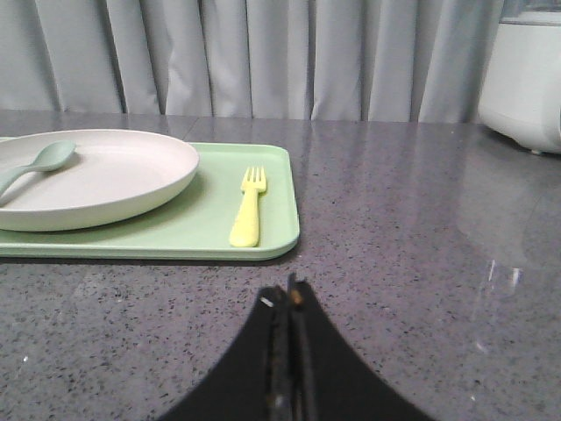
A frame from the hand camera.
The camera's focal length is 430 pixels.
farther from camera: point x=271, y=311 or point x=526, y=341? The more distant is point x=526, y=341.
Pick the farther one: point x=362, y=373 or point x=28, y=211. My answer is point x=28, y=211.
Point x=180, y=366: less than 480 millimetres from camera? Yep
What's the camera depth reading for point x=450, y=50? Around 701 millimetres.
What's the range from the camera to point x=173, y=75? 729 millimetres from the camera.
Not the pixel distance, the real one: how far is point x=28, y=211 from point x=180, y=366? About 167 millimetres apart.
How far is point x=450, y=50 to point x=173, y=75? The distance is about 457 millimetres.
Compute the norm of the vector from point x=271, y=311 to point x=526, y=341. Just about 213 millimetres.
